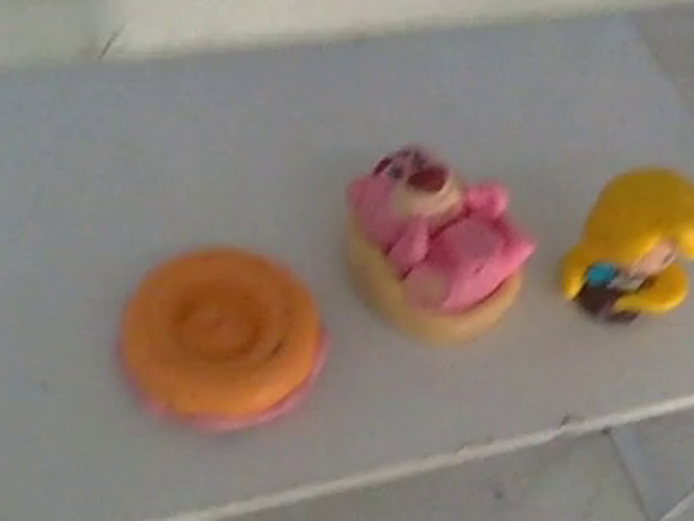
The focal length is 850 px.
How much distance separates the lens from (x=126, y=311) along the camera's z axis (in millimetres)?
253

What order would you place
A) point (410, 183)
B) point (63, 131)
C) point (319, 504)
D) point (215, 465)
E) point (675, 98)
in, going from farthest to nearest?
1. point (319, 504)
2. point (675, 98)
3. point (63, 131)
4. point (410, 183)
5. point (215, 465)

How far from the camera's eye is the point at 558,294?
28.9 centimetres

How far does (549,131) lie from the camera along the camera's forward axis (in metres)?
0.34

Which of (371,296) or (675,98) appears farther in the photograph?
(675,98)

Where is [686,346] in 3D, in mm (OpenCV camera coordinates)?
(115, 29, 282)

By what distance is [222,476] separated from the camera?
238 millimetres

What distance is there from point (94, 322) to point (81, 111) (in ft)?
0.29

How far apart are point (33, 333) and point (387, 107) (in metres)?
0.15

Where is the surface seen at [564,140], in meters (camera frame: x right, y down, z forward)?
(0.085, -0.046, 0.332)

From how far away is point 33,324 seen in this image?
261 mm

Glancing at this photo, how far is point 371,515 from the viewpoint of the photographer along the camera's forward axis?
0.40 m

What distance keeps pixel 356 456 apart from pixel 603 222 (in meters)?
0.10

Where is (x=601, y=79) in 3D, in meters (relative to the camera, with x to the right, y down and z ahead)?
(0.106, -0.075, 0.356)

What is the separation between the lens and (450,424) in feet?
0.84

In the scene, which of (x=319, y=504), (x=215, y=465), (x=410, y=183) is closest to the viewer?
(x=215, y=465)

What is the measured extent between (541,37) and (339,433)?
0.20 metres

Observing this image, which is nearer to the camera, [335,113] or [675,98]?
[335,113]

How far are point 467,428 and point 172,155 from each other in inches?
5.55

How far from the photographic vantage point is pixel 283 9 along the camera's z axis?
104mm

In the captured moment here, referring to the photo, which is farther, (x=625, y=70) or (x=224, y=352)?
(x=625, y=70)

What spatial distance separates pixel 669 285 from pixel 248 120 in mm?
160

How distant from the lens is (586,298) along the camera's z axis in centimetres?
28.1
